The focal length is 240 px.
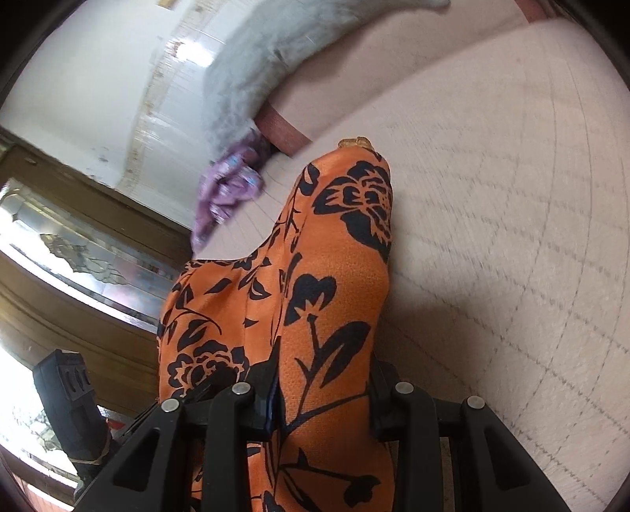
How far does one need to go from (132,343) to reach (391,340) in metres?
1.091

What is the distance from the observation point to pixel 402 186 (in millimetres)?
219

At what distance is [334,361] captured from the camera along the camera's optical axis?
3.14 inches

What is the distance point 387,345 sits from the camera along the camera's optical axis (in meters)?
0.165

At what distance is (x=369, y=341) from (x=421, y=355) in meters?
0.077

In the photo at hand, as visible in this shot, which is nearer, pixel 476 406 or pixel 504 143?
pixel 476 406

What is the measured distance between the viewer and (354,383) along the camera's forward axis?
3.08 inches

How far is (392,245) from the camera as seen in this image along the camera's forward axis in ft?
0.657

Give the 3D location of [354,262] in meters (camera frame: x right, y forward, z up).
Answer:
(0.014, 0.097, 0.006)

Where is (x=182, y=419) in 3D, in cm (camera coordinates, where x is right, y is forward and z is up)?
(-4.8, 6.3, -4.9)

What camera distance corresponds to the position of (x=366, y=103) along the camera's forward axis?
37.6 cm

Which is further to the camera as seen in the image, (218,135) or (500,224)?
(218,135)

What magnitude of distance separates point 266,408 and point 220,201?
1.878ft

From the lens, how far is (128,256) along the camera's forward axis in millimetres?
893

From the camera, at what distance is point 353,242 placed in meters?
0.104

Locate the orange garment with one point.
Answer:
(335,276)

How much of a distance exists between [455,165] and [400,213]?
0.238ft

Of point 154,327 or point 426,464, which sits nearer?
point 426,464
